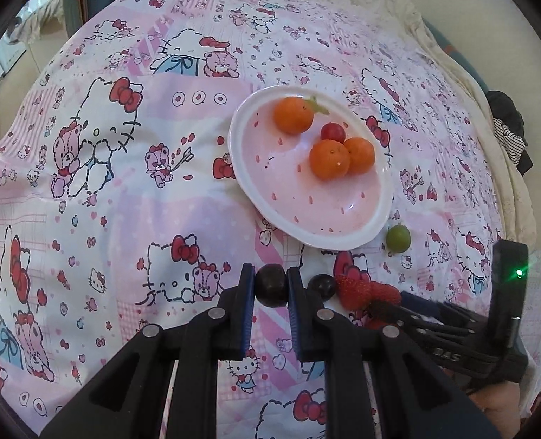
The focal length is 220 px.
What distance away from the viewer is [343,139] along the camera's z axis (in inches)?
9.07

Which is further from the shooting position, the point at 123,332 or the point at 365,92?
the point at 365,92

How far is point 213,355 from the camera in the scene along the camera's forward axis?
6.2cm

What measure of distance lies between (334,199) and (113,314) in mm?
238

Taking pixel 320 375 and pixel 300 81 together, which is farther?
pixel 300 81

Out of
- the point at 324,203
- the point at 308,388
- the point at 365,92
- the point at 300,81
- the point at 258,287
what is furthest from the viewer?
the point at 365,92

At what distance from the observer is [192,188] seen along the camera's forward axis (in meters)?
0.17

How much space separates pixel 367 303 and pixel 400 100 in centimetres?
38.0

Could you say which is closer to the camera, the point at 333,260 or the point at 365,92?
the point at 333,260

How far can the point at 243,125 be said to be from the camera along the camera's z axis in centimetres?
19.3

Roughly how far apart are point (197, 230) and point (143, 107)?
134 millimetres

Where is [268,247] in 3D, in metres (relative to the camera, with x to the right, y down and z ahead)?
(-0.002, 0.024, 0.182)

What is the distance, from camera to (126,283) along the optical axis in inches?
5.05

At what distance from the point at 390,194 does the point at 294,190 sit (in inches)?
4.79

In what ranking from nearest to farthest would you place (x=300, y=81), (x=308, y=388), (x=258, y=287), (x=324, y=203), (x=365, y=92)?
(x=258, y=287), (x=308, y=388), (x=324, y=203), (x=300, y=81), (x=365, y=92)

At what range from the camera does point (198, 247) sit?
15.6 centimetres

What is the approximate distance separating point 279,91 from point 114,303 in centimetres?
26.3

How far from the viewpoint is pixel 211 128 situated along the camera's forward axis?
0.629 ft

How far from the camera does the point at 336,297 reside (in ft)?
0.61

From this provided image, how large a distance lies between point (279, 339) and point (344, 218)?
0.14 metres

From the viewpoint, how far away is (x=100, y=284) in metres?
0.12

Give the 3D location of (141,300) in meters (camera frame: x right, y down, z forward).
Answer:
(-0.094, 0.060, 0.131)

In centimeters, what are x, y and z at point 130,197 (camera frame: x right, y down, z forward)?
(-11.1, -1.7, 14.5)
